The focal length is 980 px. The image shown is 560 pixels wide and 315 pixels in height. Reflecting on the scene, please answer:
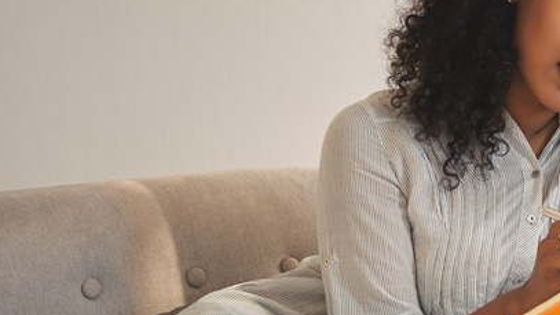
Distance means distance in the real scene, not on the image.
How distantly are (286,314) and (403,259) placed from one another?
0.20 metres

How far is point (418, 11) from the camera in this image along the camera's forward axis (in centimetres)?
152

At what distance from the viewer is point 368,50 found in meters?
2.28

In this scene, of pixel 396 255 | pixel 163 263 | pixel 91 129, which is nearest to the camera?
pixel 396 255

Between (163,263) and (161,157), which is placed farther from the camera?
(161,157)

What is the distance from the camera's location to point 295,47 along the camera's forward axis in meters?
2.24

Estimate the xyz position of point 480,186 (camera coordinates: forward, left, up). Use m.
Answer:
(1.38, -0.29, -0.04)

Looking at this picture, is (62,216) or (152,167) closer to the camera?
(62,216)

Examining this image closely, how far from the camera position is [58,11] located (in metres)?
2.14

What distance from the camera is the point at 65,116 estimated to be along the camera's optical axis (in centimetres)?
216

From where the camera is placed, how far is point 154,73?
218cm

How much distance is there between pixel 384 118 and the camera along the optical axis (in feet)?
4.56

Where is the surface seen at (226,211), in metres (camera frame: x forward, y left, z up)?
(1.64, 0.09, -0.09)

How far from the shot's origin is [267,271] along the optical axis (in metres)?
1.65

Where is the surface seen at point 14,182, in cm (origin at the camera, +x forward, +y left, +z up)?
(217, 57, -5)

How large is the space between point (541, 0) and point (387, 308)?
1.56 ft

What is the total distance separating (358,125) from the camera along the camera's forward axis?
4.53 feet

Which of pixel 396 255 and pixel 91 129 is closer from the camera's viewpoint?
pixel 396 255

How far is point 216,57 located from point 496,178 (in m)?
0.96

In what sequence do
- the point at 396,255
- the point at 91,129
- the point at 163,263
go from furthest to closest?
the point at 91,129 → the point at 163,263 → the point at 396,255

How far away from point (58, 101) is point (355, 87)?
2.19 ft

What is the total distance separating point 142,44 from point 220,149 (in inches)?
11.3

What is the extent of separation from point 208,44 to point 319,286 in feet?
2.86
